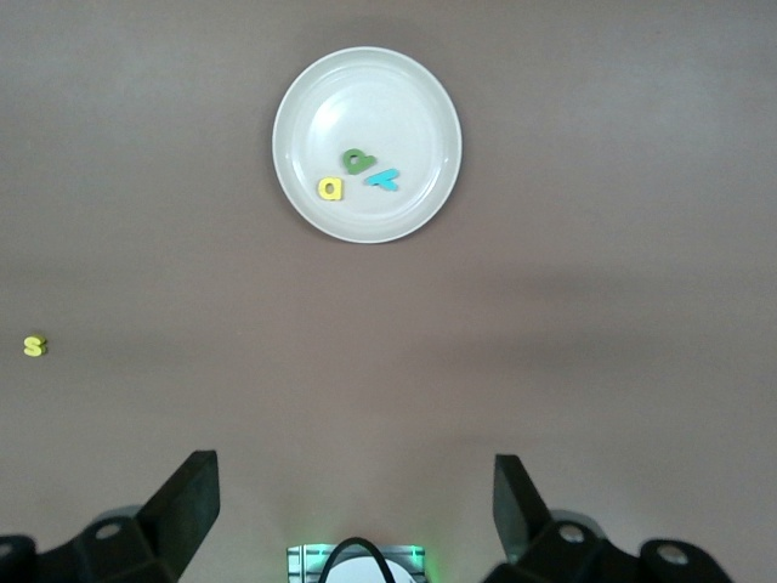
Query: Planning a pinch grasp on the beige plate seen at <389, 102>: how wide is it?
Result: Maybe 198 millimeters.
Query: What's the z-distance of the beige plate seen at <389, 102> from the camera?
Result: 498 millimeters or so.
